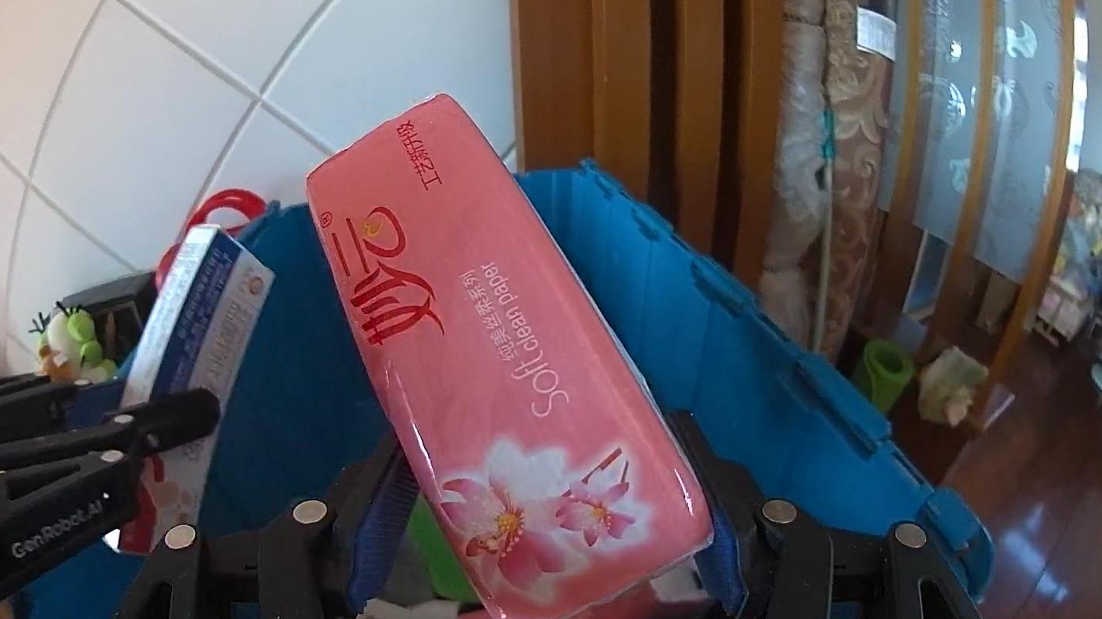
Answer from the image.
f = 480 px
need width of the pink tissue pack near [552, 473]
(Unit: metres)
0.048 metres
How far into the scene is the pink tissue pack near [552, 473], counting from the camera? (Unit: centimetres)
8.5 centimetres
